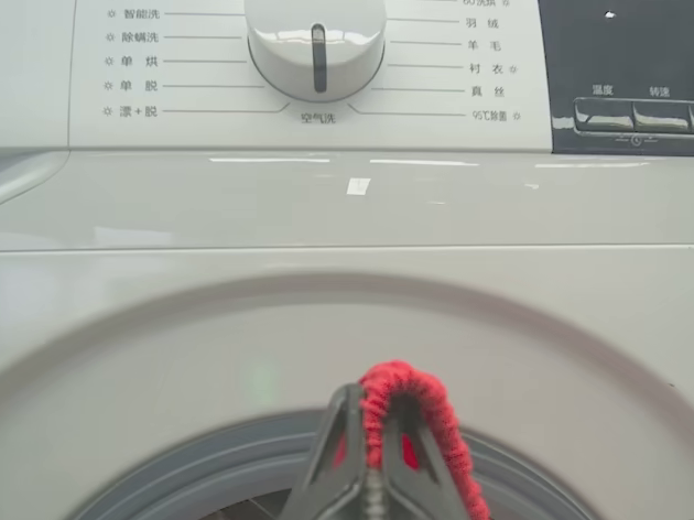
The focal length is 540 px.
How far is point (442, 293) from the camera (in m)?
0.221
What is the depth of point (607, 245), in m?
0.223
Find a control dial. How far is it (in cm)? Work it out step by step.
Location: (316, 21)
Endpoints: (246, 23), (387, 23)
Span in the image = 387 - 246 = 141 px
True span ~ 5.0 cm
Distance = focal length * true span / span in the image = 540 * 5.0 / 141 = 19.1 cm
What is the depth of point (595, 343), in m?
0.228
